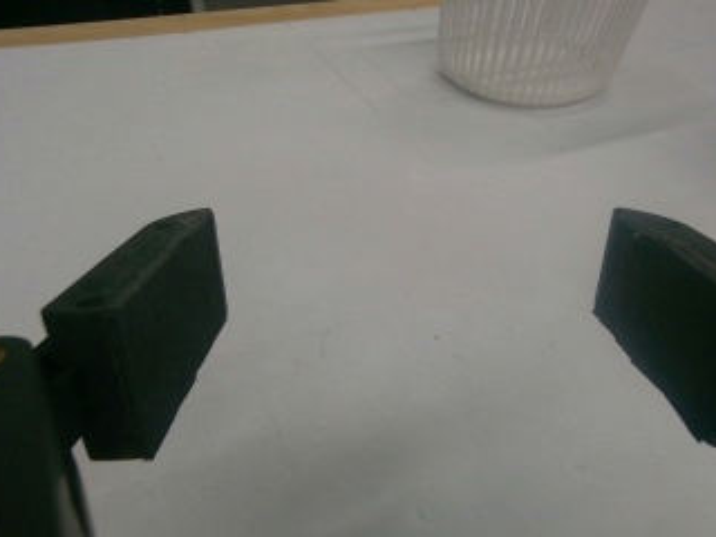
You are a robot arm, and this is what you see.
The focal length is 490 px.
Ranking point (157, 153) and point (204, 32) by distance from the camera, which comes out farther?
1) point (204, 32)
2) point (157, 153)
1)
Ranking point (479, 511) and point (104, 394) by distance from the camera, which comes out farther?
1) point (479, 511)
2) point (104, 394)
1)
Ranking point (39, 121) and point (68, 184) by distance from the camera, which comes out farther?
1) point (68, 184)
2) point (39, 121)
2)
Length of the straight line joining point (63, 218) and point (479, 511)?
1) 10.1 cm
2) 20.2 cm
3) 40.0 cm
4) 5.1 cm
2)
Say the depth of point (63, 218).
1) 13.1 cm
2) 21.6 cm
2)
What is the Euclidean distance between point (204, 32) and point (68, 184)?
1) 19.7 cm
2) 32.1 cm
1)
